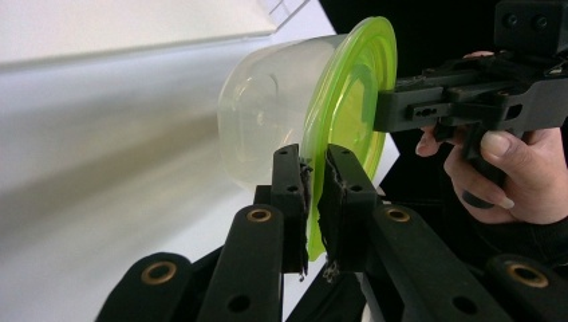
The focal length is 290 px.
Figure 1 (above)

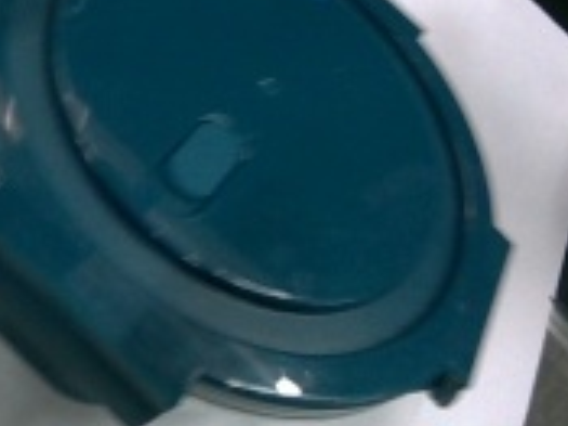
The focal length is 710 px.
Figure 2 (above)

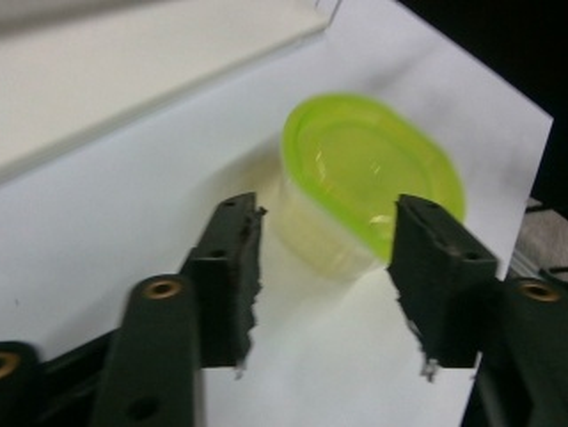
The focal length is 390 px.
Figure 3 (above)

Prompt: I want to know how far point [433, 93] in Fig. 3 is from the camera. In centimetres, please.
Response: 39.9

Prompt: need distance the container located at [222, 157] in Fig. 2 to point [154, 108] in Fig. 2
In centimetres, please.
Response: 1.8

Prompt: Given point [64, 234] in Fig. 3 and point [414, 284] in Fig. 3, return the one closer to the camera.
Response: point [414, 284] in Fig. 3

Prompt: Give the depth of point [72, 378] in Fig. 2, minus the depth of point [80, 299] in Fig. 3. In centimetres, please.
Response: -4.5

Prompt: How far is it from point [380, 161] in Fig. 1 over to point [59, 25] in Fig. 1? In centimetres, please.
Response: 41.9

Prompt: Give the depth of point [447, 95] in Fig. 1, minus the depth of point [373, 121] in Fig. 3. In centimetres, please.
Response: -5.0

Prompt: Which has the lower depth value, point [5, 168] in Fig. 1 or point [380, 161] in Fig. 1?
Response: point [5, 168] in Fig. 1

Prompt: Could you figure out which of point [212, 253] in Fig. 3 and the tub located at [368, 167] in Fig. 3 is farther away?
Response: tub located at [368, 167] in Fig. 3

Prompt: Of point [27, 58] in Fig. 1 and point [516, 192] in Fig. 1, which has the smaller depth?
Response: point [27, 58] in Fig. 1

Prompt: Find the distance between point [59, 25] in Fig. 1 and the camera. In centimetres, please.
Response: 18.8

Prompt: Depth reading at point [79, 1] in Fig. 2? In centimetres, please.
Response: 14.8

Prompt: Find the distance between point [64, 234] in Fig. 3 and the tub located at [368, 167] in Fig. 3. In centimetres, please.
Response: 15.4

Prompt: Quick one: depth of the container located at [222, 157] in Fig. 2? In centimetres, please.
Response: 15.1

